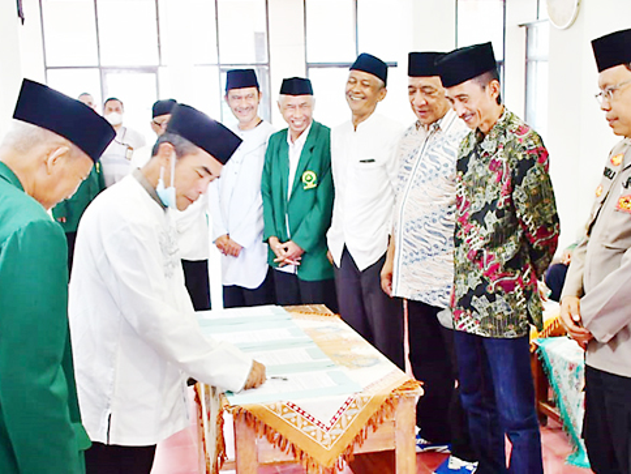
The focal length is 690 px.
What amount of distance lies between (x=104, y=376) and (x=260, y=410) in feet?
1.35

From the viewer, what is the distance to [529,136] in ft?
7.51

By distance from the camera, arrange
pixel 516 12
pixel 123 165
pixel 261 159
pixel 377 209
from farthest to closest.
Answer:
pixel 516 12
pixel 123 165
pixel 261 159
pixel 377 209

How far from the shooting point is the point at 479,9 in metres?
12.9

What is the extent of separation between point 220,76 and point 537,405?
390 inches

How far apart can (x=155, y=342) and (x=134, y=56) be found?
1107 centimetres

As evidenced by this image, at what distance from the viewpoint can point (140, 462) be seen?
6.20 feet

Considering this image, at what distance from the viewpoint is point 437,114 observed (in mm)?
2836

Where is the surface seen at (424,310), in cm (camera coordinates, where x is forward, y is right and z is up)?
(292, 46, -31)

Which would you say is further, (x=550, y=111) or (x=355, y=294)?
(x=550, y=111)

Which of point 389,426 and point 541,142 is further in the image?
point 541,142

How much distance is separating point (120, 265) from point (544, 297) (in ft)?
9.71

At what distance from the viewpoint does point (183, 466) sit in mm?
3009

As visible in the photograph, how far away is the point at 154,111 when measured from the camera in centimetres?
401

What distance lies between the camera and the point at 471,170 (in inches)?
95.2

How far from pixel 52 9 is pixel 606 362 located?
38.6ft

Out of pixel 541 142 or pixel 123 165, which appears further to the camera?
pixel 123 165

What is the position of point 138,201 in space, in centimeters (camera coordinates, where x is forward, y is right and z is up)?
(178, -46, 9)

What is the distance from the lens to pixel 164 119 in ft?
12.8

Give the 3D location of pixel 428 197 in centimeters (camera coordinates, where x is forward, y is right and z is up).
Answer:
(274, 44, 15)

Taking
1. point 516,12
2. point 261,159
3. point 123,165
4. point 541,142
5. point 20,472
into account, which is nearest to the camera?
point 20,472

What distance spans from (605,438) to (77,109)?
1716mm

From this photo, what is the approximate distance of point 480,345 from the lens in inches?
99.1
